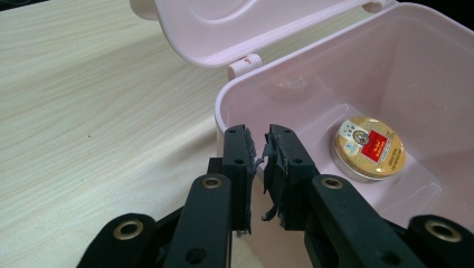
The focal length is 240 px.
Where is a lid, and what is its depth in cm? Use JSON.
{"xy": [218, 30], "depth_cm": 13.9}
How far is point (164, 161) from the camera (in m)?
0.239
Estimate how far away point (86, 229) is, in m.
0.199
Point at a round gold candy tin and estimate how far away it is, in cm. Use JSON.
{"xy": [368, 150], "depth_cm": 23.9}
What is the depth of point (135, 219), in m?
0.061
